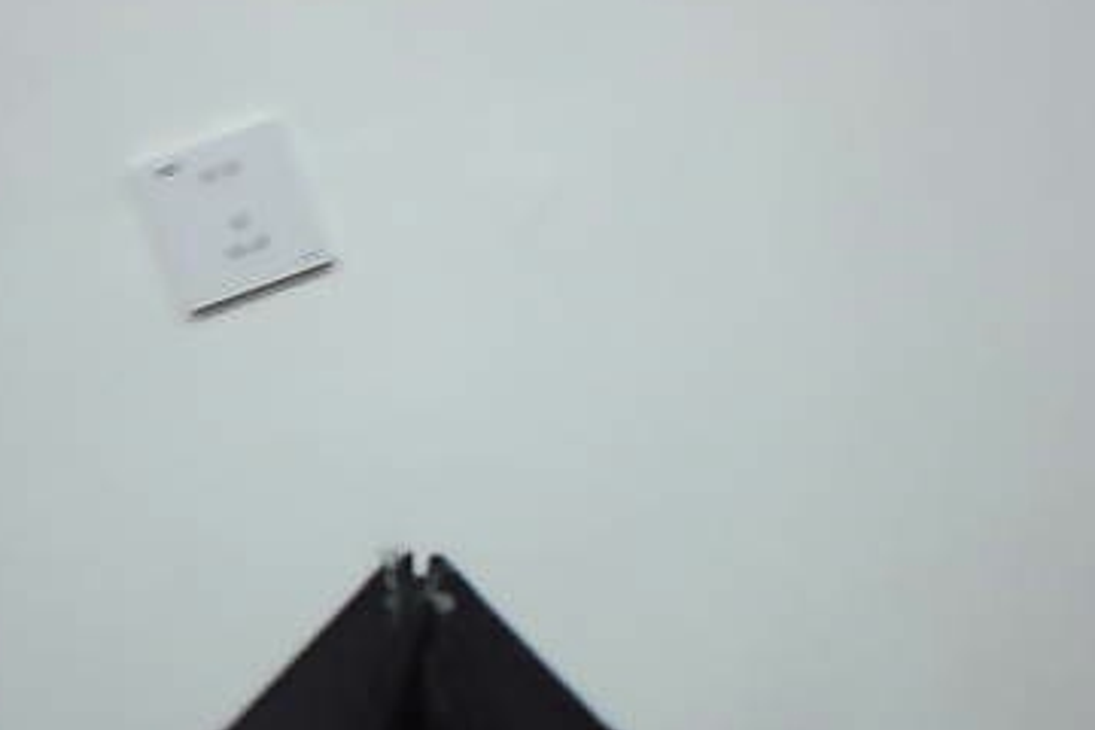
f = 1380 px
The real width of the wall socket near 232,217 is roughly 10.0cm.
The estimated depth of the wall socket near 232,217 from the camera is 81.2cm.
